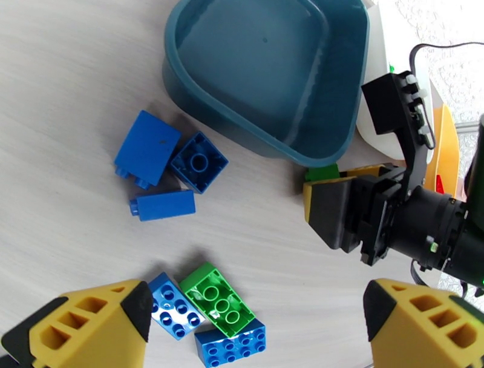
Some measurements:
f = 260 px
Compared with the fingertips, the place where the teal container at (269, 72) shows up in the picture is higher.
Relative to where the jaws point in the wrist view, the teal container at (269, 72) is 7.0 centimetres up.
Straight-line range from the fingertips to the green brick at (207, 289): 10.7 centimetres.
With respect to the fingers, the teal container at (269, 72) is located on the right.
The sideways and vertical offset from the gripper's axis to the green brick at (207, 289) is 3.4 centimetres left and 7.7 centimetres down.
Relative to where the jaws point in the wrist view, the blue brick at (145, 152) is 3.0 centimetres up.
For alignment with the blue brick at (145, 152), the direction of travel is left.
